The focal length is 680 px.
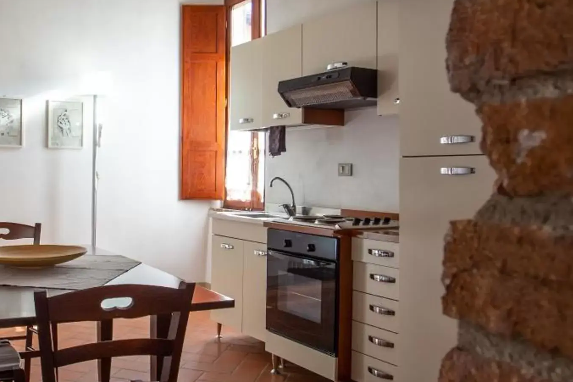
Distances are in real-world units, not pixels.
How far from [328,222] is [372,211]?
571 mm

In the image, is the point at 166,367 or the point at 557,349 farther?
the point at 166,367

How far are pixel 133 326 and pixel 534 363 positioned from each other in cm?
486

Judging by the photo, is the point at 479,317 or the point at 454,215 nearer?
the point at 479,317

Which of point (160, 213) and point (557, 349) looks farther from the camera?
point (160, 213)

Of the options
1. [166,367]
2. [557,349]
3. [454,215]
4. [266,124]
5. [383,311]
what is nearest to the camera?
[557,349]

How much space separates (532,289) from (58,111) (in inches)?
224

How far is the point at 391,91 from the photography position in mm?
3886

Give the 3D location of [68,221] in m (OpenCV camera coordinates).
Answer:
(-1.95, 0.27, 5.81)

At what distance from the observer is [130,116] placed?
20.1 feet

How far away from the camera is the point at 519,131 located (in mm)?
547

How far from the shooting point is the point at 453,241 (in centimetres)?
60

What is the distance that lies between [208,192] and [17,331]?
230 cm

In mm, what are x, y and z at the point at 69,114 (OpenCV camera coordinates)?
(-1939, -681, 5785)

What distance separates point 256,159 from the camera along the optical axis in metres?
6.21

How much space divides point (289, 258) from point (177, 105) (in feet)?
9.18

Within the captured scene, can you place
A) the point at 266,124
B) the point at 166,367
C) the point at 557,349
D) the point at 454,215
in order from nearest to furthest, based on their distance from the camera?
the point at 557,349 < the point at 166,367 < the point at 454,215 < the point at 266,124

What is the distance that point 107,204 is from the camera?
6016mm

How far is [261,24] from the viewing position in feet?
20.0

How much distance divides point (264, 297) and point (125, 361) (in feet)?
3.18

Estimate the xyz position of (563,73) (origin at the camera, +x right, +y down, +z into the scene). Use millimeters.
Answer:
(187, -82, 512)

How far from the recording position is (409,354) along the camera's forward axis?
11.0 ft

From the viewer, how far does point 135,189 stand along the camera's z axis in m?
6.17
